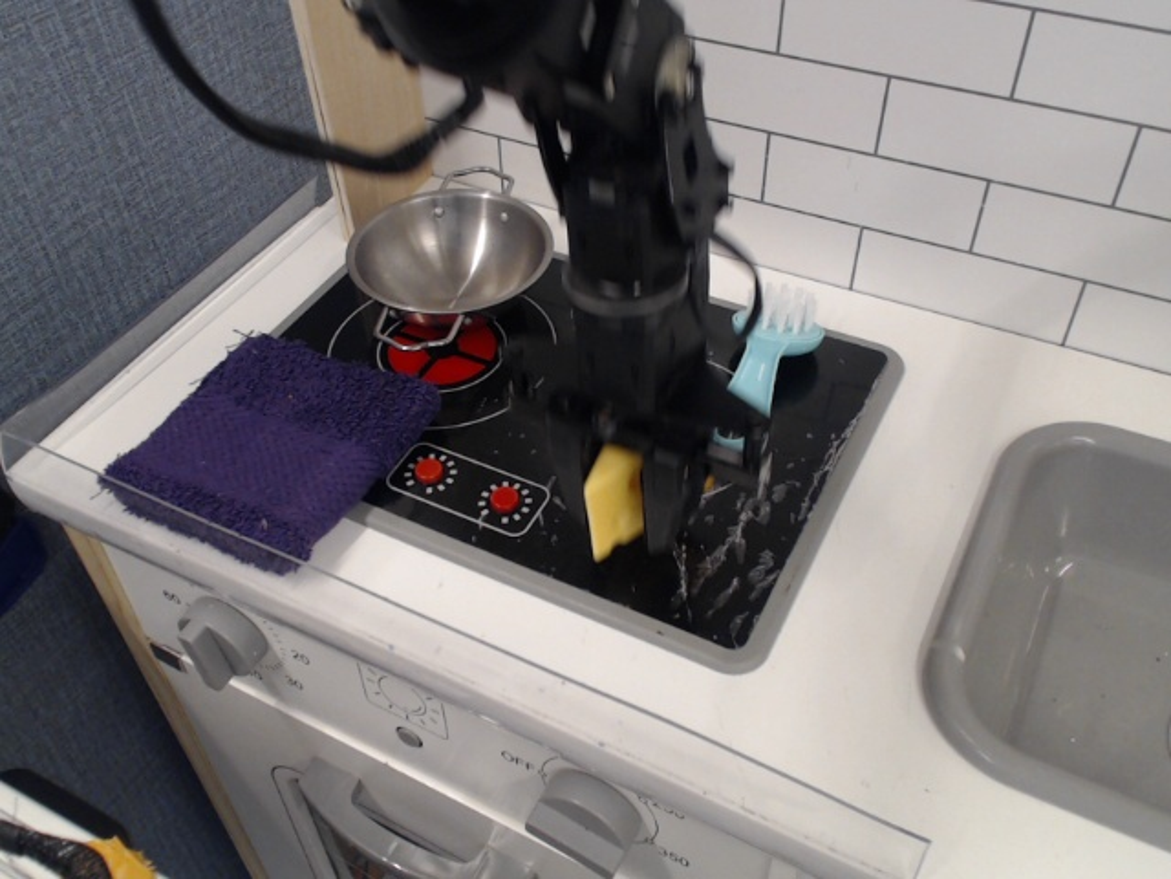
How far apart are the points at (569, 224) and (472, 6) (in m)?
0.12
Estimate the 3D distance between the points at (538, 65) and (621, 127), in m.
0.05
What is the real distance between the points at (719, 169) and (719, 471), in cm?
10.3
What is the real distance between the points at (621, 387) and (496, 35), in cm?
15.7
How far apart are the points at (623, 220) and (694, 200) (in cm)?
2.3
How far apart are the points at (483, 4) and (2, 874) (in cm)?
22.7
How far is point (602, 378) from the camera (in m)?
0.37
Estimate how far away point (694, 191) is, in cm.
33.0
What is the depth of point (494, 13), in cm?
22.8
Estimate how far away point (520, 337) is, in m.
0.41
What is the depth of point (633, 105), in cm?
29.2
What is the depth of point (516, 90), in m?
0.29
